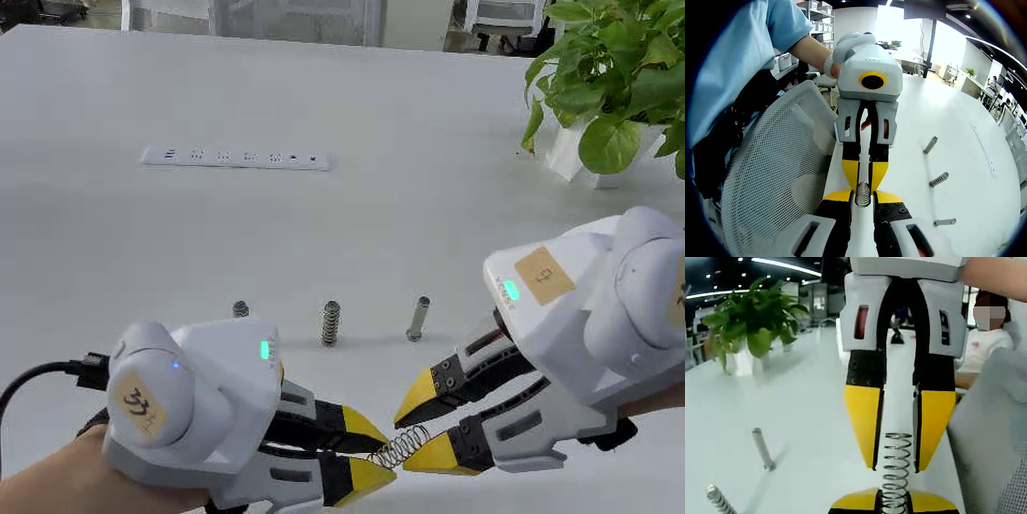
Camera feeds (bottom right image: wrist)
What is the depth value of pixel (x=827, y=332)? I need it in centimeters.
About 145.5 centimeters.
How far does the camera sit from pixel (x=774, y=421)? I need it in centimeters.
About 33.4 centimeters.
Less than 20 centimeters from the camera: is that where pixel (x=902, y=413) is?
No.
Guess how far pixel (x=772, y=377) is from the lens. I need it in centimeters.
About 56.0 centimeters.
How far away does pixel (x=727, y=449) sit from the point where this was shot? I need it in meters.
About 0.258 meters.
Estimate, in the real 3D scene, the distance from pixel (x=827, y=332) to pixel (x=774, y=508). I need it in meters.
About 1.395 meters.
